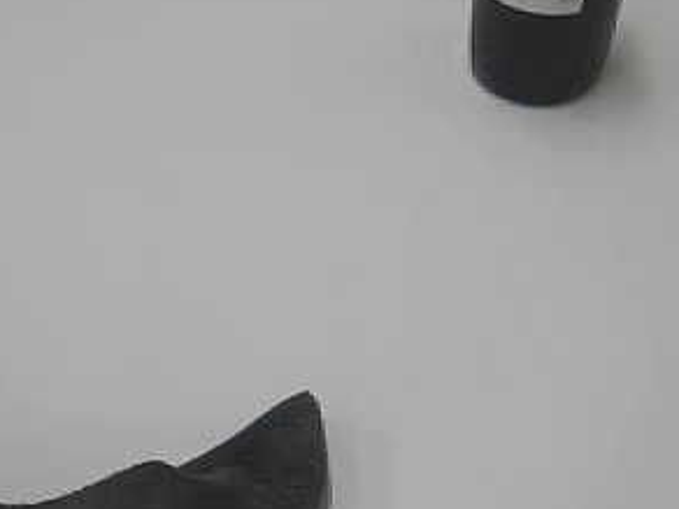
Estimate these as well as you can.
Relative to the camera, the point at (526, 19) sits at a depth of 426 mm.
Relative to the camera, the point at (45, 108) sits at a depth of 474 mm.
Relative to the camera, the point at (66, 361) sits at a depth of 386 mm.
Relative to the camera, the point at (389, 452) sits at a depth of 356 mm.
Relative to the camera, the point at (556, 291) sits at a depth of 400 mm.
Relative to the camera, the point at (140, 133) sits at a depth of 464 mm.
